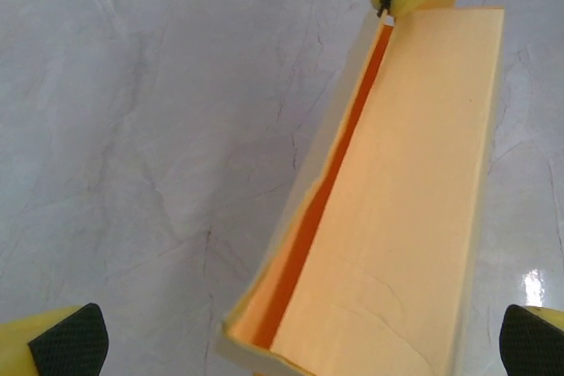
* **lateral correction for the yellow-orange thin-card paper box at [345, 326] (metres):** right 0.010
* **depth to the yellow-orange thin-card paper box at [345, 326] (metres):** 0.095
